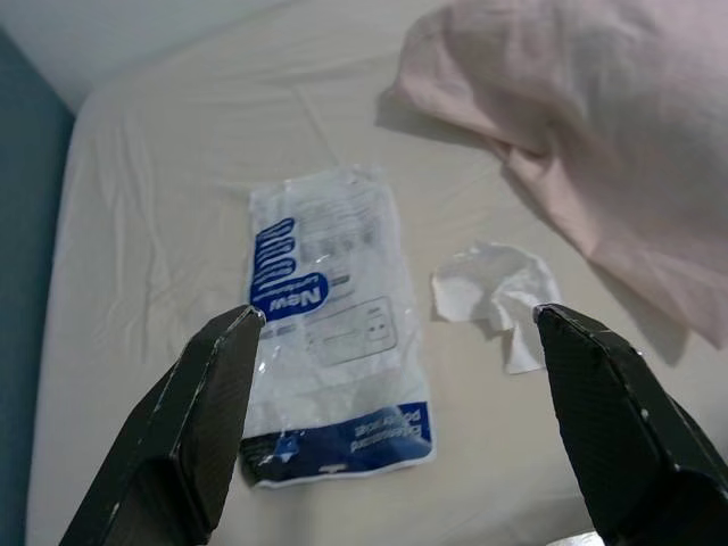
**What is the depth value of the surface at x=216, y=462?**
approximately 3.1 inches

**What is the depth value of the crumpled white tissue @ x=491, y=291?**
approximately 15.9 inches

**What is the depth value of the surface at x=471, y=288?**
approximately 16.4 inches

